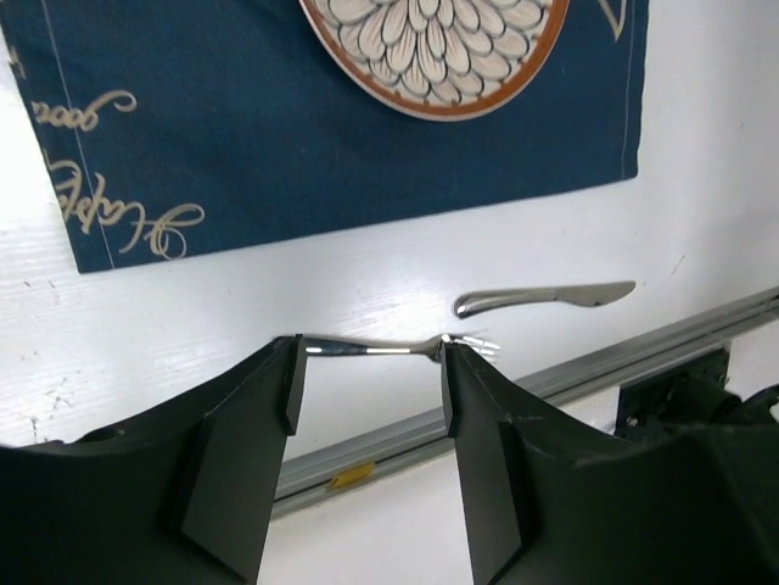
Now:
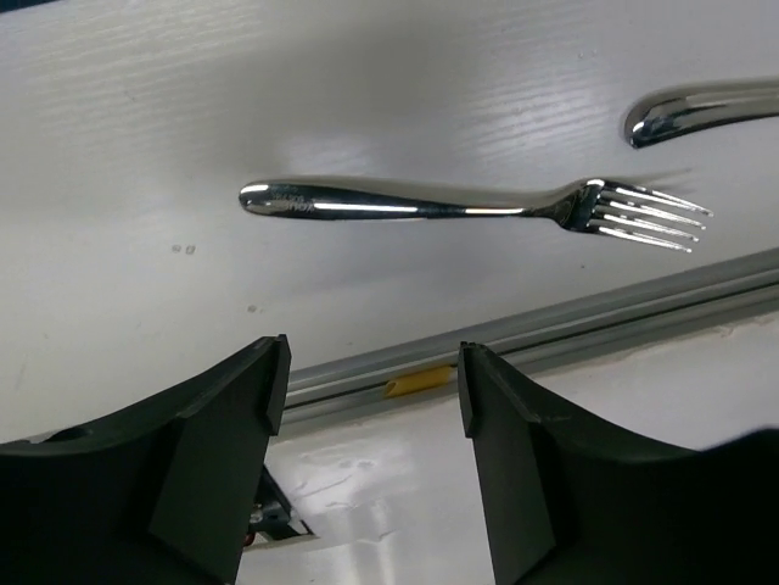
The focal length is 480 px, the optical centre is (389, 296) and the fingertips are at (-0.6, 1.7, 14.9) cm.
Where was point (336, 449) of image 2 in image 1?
[298, 533]
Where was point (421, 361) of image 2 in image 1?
[354, 460]
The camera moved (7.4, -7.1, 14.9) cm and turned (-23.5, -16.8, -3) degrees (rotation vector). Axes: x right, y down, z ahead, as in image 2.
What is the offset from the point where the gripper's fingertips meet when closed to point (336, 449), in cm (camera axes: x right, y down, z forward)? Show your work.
Same point in image 1: (298, 533)
Lens distortion: small
Corrected for the turn = (298, 533) rotated by (23.5, 16.8, 3) degrees = (438, 316)
Parallax in y = 316 - 449 = -133 px
Pixels from centre = 316 - 296 = 20 px
Depth = (focal length * move down - pixels from centre * move ahead) / parallax = (480 * (-7.1) - 20 * 14.9) / (-133) = (-3408 - 298) / (-133) = -3706 / (-133) = 27.9 cm
Right of the camera = (x - centre x) * depth / focal length = (336 - 389) * 27.9 / 480 = -3.1 cm
Down from the camera = (y - centre y) * depth / focal length = (449 - 296) * 27.9 / 480 = 8.9 cm
From the fingertips = (right, down, depth) - fingertips = (-3.1, 8.9, 27.9) - (-0.6, 1.7, 14.9) = (-2.5, 7.2, 13.0) cm
Between the fingers? no
